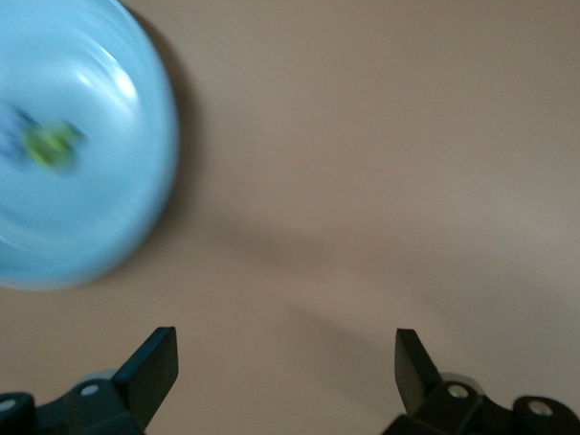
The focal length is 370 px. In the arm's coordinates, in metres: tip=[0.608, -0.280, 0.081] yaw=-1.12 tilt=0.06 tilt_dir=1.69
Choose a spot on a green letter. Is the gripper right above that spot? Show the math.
Green letter: at (52, 146)
Spot straight below the gripper: (301, 292)
Gap right in the image ≈ -0.161 m
Gap up in the image ≈ 0.100 m
Image right, in the arm's axes = (cos(yaw), sin(yaw)) = (cos(-1.12), sin(-1.12)) = (0.436, -0.900)
Image up, in the arm's axes = (-sin(yaw), cos(yaw)) = (0.900, 0.436)
Move = gap right · image right + gap up · image up = -0.161 · (0.436, -0.900) + 0.100 · (0.900, 0.436) = (0.020, 0.189) m
New position = tip + move = (0.608, -0.280) + (0.020, 0.189) = (0.628, -0.091) m
Distance to move = √(0.020² + 0.189²) = 0.190 m
Lined up (within 0.02 m)? 0.190 ≥ 0.02, so no
